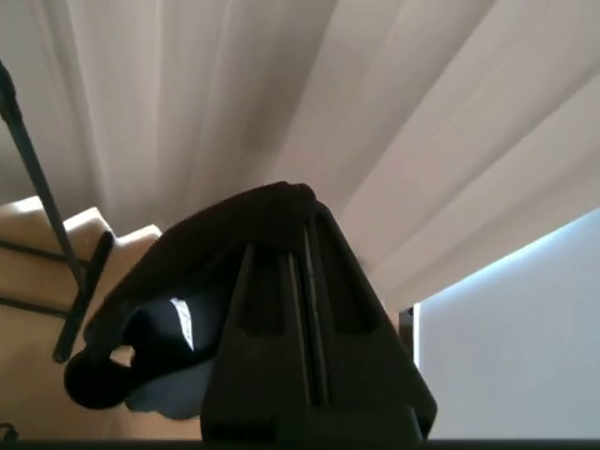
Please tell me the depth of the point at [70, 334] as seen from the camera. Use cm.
107.8
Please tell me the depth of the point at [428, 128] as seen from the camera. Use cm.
75.3
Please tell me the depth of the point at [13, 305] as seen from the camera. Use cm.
108.2
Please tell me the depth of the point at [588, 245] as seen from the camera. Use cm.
86.2
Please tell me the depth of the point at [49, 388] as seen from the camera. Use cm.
102.3
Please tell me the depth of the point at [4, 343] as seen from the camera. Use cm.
103.5
